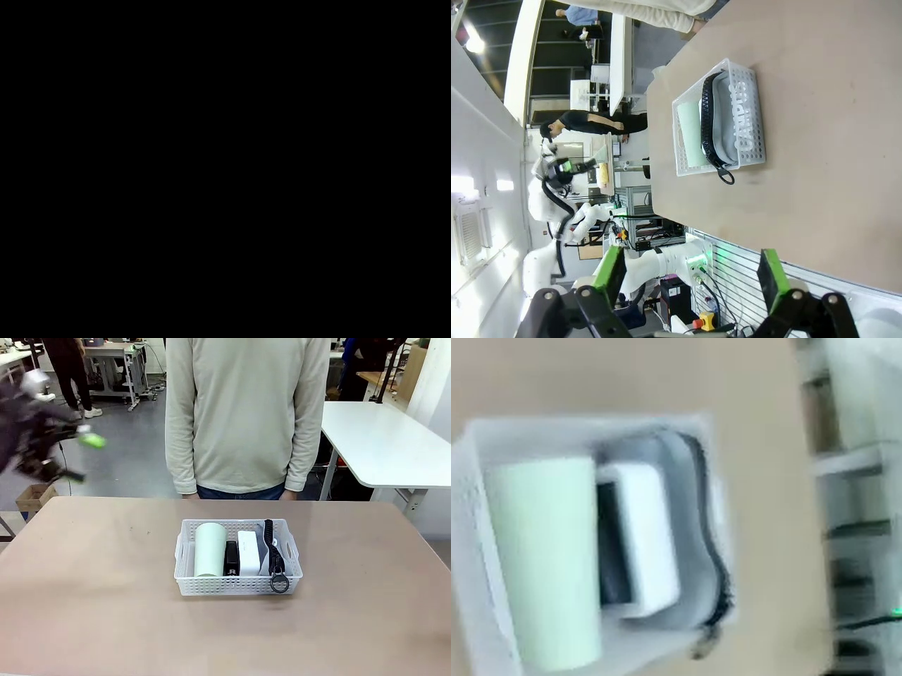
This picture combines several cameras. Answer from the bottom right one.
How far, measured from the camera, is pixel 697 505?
1.806 feet

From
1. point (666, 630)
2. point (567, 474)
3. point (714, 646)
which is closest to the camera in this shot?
point (567, 474)

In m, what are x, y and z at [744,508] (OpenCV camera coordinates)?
(0.093, 0.001, 0.822)

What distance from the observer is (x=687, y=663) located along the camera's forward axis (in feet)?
2.22

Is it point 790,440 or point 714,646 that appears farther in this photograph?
point 790,440

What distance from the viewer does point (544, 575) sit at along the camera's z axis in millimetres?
446

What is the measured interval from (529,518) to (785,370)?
678mm

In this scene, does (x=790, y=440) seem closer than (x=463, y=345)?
No

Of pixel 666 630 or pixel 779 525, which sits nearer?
pixel 666 630

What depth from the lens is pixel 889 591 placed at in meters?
2.00

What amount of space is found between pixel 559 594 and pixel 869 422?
1737 millimetres

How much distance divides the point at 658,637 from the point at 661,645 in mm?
17

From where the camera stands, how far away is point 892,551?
201.4 centimetres

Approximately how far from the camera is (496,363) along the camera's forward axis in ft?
1.68

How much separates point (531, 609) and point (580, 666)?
0.07m

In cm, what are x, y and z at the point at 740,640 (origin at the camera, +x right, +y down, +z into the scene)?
(8.7, 17.6, 77.5)

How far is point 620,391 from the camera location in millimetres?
638

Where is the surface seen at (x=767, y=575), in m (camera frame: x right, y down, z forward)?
(0.132, 0.098, 0.854)

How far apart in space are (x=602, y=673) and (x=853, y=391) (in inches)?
68.47

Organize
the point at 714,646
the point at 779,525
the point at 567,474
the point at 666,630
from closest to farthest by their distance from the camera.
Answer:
the point at 567,474, the point at 666,630, the point at 714,646, the point at 779,525

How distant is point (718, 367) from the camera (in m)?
0.81

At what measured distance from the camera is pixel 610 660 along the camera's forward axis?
0.50 m

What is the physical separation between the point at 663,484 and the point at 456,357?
0.22m
